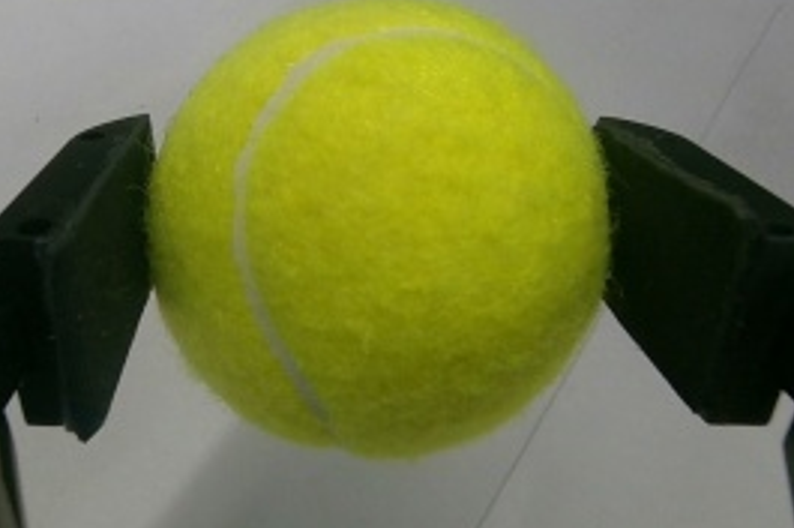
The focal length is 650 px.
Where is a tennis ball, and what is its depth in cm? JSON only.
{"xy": [379, 223], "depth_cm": 8.2}
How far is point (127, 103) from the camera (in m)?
0.230
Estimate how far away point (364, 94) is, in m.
0.084
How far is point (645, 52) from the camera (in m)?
0.292
